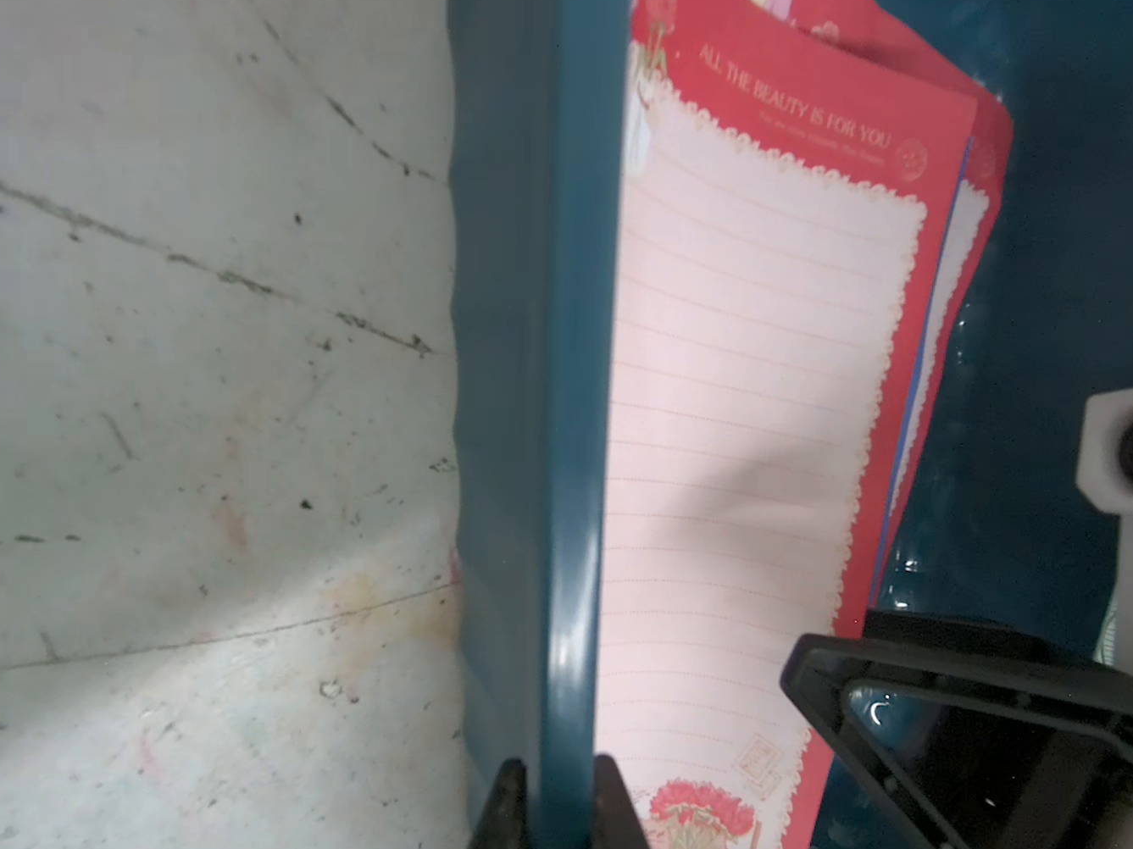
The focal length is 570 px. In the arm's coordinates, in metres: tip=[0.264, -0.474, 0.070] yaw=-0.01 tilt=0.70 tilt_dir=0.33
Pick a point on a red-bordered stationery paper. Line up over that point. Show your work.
Red-bordered stationery paper: at (792, 152)
Where the gripper would land: (421, 650)
Offset right in the image ~ 0.091 m
Offset up in the image ~ 0.108 m
Image right, in the arm's axes = (cos(yaw), sin(yaw)) = (cos(-0.01), sin(-0.01)) = (1.000, -0.010)
Image up, in the arm's axes = (-sin(yaw), cos(yaw)) = (0.010, 1.000)
Move = offset right * image right + offset up * image up = 0.091 * (1.000, -0.010) + 0.108 * (0.010, 1.000) = (0.092, 0.107) m
Target = tip + move = (0.264, -0.474) + (0.092, 0.107) = (0.356, -0.367) m
Length of the move = sqrt(0.092**2 + 0.107**2) = 0.141 m
Lined up already (within 0.02 m)? 0.141 >= 0.02, so no
